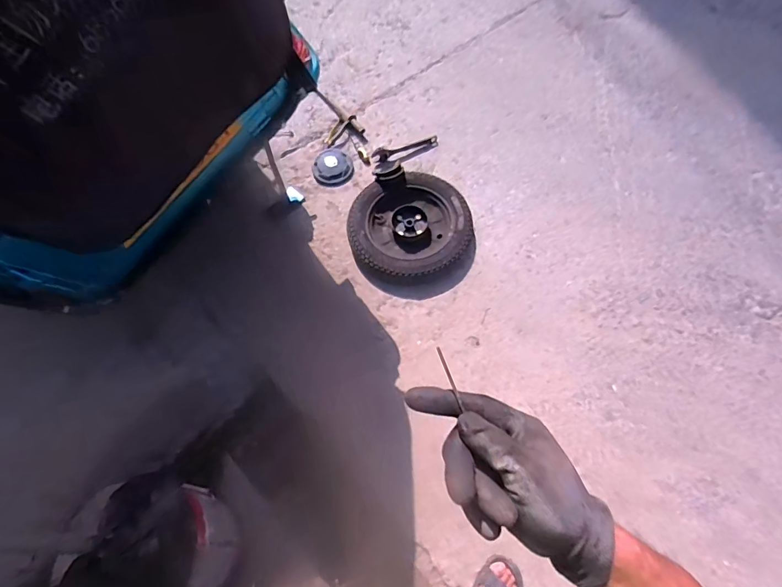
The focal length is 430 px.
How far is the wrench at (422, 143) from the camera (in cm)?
181.5
